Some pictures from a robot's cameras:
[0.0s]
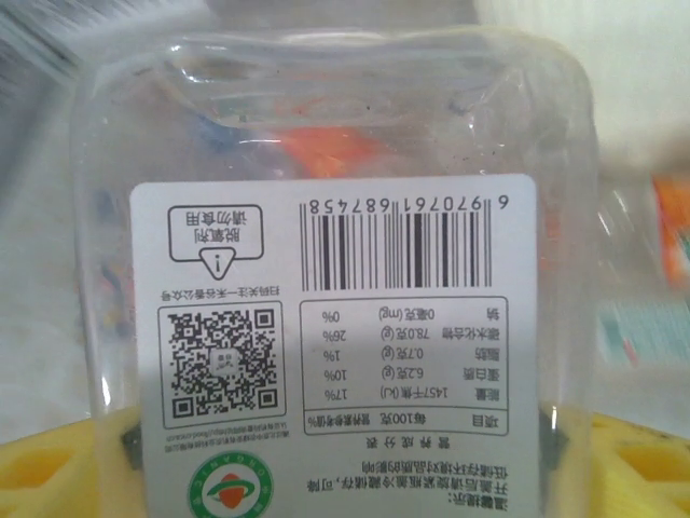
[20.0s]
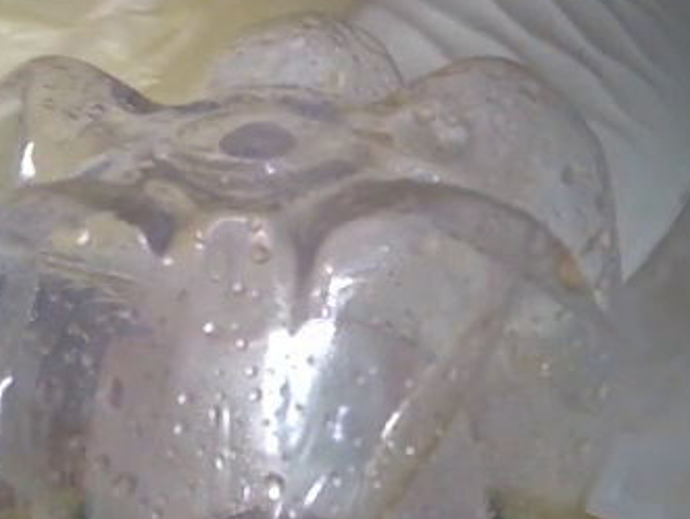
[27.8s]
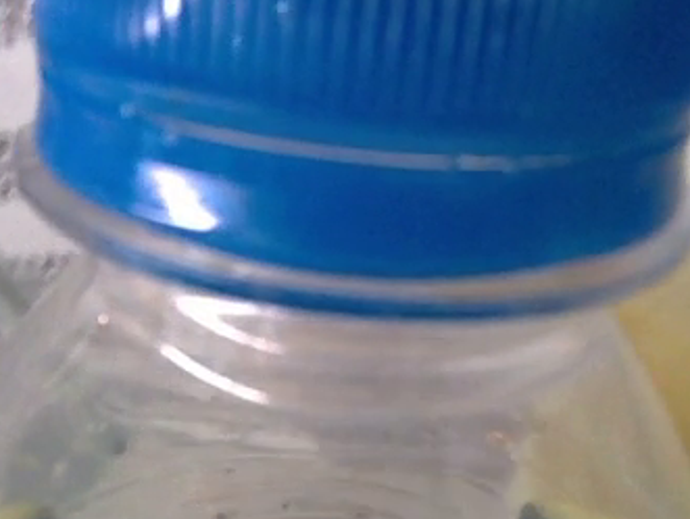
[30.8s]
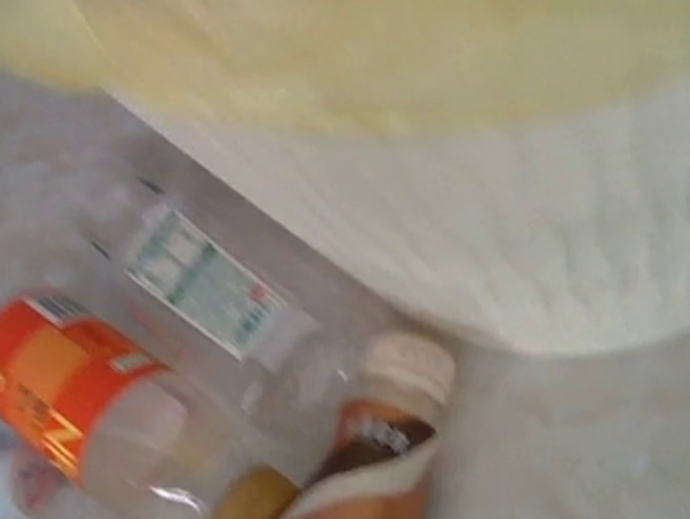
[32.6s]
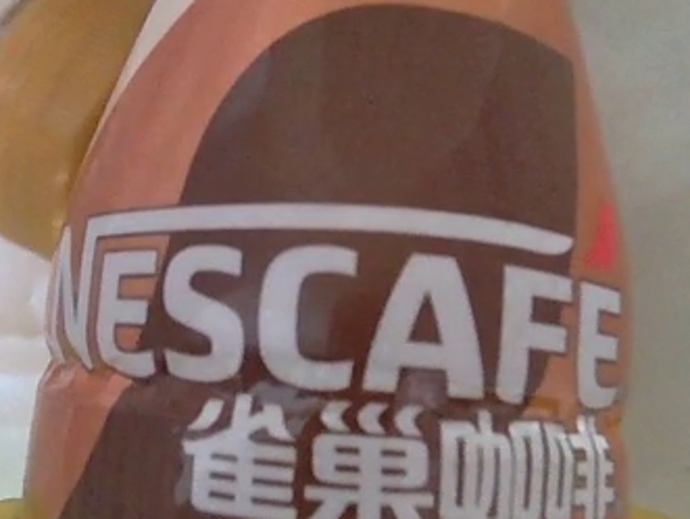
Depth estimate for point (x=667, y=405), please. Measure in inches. 4.4
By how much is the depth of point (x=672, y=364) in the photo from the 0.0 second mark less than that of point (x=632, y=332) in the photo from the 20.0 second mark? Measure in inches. 2.8
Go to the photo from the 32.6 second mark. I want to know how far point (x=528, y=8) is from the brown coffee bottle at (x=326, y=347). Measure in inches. 1.3
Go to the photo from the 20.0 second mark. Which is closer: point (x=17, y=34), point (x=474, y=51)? point (x=17, y=34)
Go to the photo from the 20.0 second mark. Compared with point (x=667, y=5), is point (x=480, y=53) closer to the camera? Yes
